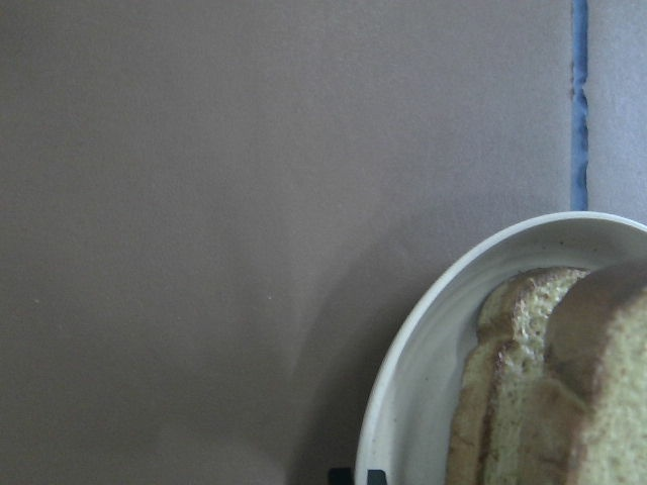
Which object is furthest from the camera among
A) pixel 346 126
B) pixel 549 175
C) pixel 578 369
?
pixel 549 175

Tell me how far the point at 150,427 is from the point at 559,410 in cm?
12.7

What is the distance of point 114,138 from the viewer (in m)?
0.155

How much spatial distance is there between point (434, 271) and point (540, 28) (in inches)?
5.05

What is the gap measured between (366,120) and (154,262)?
0.315 feet

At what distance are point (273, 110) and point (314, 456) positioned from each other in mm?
127

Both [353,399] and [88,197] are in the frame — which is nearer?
[88,197]

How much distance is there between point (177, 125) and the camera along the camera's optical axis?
16.2 centimetres

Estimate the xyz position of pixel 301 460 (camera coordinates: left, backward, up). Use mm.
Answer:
(8, -168, -77)

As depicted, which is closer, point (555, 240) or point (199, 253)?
point (199, 253)

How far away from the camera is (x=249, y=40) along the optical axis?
0.172 meters

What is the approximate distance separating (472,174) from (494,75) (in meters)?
0.047

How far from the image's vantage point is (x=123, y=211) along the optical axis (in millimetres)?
155

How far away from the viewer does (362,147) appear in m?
0.184

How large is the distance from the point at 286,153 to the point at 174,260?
0.056 m

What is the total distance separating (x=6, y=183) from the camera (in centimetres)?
14.4

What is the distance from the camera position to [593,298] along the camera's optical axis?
0.141m

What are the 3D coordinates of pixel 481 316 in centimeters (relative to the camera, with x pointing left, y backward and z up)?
(-6.1, -18.1, -2.7)

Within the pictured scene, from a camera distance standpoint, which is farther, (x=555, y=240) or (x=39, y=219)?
(x=555, y=240)

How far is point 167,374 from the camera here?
0.510 ft

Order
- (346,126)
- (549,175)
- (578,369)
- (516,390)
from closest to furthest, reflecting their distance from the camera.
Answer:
(578,369) < (516,390) < (346,126) < (549,175)

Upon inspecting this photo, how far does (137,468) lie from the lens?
5.93 inches

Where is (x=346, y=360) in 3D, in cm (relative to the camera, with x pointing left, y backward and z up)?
(-0.8, -17.6, -4.3)
